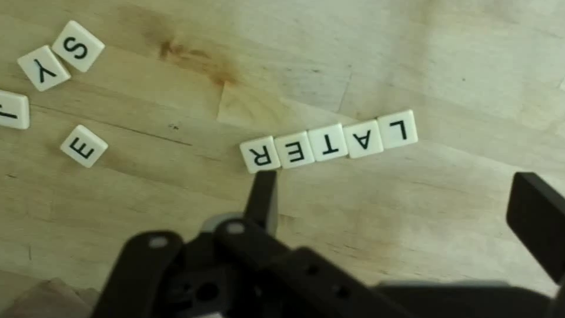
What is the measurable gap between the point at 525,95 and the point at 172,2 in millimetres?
183

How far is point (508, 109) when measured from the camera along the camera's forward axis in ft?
0.717

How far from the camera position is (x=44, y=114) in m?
0.238

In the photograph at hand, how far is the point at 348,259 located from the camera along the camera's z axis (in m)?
0.268

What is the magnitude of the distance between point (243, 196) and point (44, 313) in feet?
0.530

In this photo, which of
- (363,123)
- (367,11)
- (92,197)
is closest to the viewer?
(367,11)

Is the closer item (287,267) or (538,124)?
(287,267)

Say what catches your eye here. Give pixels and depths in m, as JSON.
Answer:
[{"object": "wooden tabletop", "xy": [494, 72], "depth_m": 0.211}]

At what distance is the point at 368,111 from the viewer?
0.737ft

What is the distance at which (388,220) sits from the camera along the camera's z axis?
9.98 inches

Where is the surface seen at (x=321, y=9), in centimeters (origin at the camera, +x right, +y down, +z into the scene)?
(1.9, -7.2, 20.3)

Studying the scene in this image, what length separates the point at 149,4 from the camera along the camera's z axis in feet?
0.683

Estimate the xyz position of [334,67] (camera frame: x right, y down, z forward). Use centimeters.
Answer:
(2.7, -4.6, 21.5)

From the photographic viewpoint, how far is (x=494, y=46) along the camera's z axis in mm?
205

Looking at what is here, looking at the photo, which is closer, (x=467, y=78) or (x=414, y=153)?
(x=467, y=78)

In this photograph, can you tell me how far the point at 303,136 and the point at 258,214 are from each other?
4.29 inches

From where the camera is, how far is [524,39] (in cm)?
20.2

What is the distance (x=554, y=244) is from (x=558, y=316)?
6.3 centimetres
